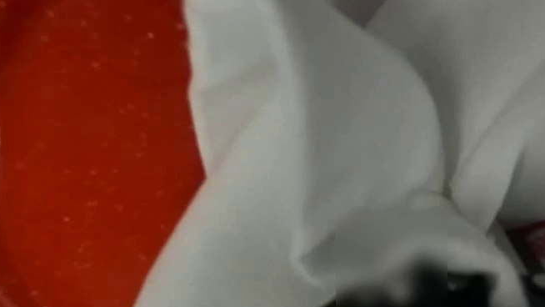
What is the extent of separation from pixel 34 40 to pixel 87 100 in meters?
0.020

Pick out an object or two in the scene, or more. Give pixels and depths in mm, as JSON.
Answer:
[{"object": "white towel", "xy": [356, 136], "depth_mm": 154}, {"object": "glossy red plate", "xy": [65, 161], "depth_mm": 187}]

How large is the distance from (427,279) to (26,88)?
4.74 inches

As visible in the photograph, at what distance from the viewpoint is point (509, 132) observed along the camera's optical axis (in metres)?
0.153

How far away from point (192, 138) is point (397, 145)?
61mm

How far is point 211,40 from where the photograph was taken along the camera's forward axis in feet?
0.537

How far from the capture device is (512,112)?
153 mm

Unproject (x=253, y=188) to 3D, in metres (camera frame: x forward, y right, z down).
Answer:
(0.162, -0.005, 0.009)

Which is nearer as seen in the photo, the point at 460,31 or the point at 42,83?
the point at 460,31

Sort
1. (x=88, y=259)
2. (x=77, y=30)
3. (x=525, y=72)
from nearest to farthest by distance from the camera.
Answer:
(x=525, y=72)
(x=77, y=30)
(x=88, y=259)

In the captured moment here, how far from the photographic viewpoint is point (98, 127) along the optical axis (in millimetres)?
183

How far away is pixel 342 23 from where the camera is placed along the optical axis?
0.155 meters

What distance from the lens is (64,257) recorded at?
19.7 cm

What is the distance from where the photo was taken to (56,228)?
19.4 cm

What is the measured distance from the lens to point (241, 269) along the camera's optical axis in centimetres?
16.5

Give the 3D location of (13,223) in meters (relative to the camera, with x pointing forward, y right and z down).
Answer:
(0.193, -0.077, 0.021)

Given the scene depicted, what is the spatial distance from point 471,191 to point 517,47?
3.9cm

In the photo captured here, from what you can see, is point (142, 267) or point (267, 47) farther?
point (142, 267)
